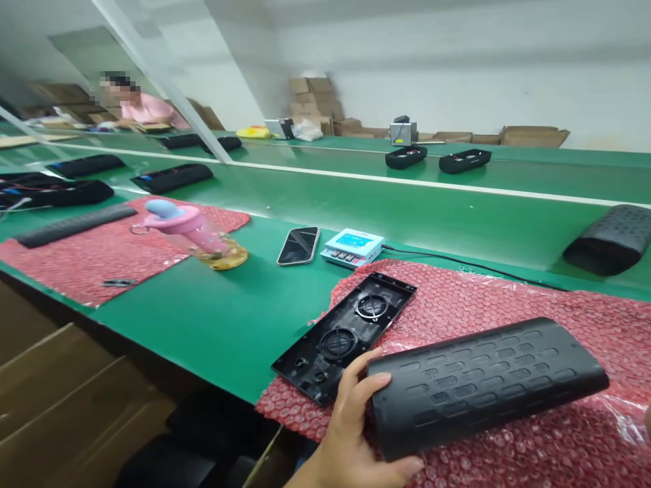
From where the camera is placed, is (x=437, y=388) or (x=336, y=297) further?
(x=336, y=297)

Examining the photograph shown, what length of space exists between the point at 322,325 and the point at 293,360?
6.4cm

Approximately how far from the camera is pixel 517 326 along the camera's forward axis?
0.605 ft

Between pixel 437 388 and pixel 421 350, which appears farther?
pixel 421 350

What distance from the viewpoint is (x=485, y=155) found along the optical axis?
2.385 ft

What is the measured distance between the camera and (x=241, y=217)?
0.73 m

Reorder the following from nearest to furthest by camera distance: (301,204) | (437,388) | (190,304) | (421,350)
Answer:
(437,388) < (421,350) < (190,304) < (301,204)

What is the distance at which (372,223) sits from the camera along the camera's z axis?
1.950 ft

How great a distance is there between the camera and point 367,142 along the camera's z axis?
143.0 cm

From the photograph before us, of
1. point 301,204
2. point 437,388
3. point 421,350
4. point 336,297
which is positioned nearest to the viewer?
point 437,388

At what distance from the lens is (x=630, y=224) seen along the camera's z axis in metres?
0.22

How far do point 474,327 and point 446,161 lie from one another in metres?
0.84

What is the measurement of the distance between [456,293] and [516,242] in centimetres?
29.4

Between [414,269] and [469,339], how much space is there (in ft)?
0.67

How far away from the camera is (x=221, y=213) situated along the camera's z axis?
0.80 metres

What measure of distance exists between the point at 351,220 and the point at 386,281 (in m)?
0.31

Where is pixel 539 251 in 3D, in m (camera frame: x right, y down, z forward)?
(0.495, 0.024, 0.373)

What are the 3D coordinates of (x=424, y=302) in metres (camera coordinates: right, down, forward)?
(0.161, 0.133, 0.332)

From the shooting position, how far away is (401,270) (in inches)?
15.61

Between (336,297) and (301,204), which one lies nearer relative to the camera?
(336,297)

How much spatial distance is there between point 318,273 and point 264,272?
0.12 m

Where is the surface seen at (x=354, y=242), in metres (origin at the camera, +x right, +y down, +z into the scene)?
(0.061, -0.004, 0.455)

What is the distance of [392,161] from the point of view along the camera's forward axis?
875mm
